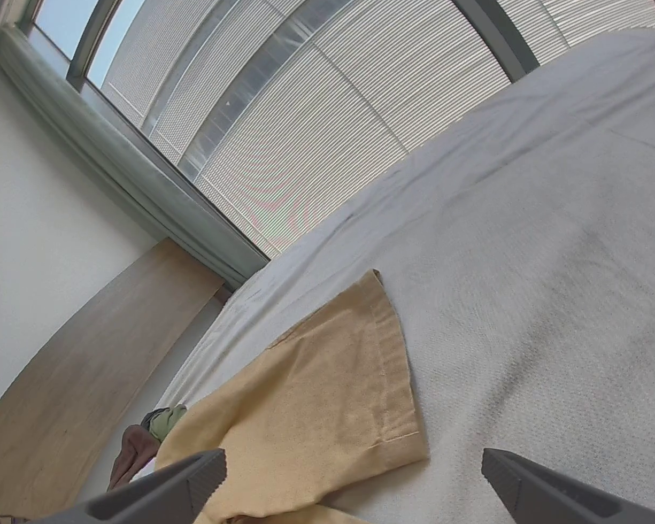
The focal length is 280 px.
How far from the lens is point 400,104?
989 millimetres

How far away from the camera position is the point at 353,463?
0.122m

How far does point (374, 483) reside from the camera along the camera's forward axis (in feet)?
0.388

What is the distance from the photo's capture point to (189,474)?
62 millimetres

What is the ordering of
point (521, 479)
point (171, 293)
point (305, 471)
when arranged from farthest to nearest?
point (171, 293)
point (305, 471)
point (521, 479)

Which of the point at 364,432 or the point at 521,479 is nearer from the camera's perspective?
the point at 521,479

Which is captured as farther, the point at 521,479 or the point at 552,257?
the point at 552,257

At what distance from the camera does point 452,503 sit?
8.2 centimetres

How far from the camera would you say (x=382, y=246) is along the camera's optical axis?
0.386 metres

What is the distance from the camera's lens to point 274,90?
1.089 metres

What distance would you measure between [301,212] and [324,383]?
109.9 cm

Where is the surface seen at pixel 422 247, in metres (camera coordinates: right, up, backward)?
(0.104, 0.018, -0.298)

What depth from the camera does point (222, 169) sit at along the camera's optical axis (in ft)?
4.256

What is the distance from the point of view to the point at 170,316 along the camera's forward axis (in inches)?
45.02

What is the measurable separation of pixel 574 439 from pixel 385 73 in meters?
1.187

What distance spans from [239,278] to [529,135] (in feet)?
4.376

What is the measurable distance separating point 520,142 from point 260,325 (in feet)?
1.804

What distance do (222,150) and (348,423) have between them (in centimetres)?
137.4

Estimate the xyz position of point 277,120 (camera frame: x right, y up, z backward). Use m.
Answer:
(-0.214, 0.600, -1.135)

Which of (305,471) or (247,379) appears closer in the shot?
(305,471)

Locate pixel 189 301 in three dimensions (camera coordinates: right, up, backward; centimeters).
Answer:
(-66.4, -17.2, -125.3)

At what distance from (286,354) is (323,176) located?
39.27 inches

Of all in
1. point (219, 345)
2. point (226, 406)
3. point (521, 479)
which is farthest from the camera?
point (219, 345)
